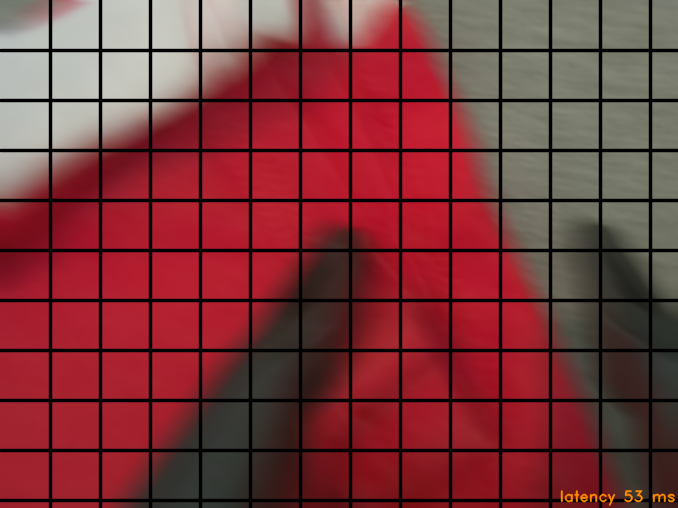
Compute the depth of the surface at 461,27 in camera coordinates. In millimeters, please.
118 mm
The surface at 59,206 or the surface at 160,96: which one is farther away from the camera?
the surface at 59,206
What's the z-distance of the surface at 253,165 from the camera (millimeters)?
117 mm
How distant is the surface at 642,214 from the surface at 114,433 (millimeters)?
100 mm
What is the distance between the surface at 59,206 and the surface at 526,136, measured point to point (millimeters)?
96 mm
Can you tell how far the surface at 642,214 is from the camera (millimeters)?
93 mm
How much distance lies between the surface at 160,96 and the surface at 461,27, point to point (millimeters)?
63 mm
